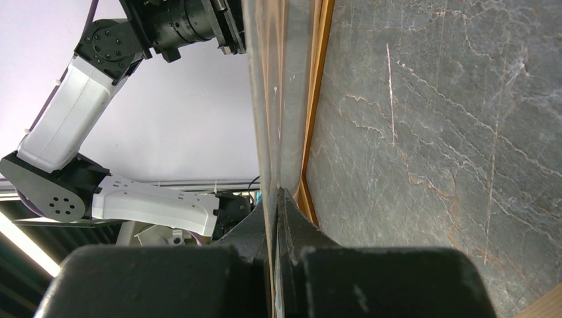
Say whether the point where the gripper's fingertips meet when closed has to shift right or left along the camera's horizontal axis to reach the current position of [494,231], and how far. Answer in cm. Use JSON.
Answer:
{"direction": "right", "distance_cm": 8.8}

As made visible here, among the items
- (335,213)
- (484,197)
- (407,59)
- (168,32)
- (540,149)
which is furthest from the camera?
(168,32)

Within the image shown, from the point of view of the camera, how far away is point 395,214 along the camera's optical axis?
0.618 feet

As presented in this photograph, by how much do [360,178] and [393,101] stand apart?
3.08 inches

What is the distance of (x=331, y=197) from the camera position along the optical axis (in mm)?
323

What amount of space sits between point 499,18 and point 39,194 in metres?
0.53

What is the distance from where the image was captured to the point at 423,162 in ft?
0.52

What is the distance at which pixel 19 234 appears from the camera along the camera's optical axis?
2297 millimetres

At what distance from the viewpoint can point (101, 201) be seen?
17.54 inches

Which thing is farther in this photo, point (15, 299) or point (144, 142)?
point (15, 299)

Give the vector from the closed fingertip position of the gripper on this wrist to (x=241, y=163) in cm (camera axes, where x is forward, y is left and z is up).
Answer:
(71.8, 11.4, 0.8)

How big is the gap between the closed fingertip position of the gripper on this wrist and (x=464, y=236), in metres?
0.09

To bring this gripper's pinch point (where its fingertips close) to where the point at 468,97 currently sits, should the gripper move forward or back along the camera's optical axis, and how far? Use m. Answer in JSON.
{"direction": "back", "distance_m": 0.023}

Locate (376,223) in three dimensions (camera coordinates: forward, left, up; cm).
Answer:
(21.7, -7.4, -4.8)

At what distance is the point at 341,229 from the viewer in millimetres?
292

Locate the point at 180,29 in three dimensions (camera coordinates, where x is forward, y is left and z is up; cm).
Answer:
(34.6, 12.0, 15.9)

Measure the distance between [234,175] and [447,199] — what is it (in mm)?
789

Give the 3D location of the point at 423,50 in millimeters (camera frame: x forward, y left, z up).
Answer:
(156, -79, 60)

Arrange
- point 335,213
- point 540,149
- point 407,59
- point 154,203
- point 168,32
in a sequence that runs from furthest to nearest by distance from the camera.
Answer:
1. point 154,203
2. point 168,32
3. point 335,213
4. point 407,59
5. point 540,149

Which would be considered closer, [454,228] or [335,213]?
[454,228]

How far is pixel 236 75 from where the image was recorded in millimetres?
659

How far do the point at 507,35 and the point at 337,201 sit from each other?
21.7cm

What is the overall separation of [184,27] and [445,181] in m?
0.33

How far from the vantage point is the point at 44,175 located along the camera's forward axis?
0.40 meters

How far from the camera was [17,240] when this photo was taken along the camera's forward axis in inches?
91.05

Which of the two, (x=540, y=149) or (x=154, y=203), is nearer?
(x=540, y=149)

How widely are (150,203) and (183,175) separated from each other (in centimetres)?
40.9
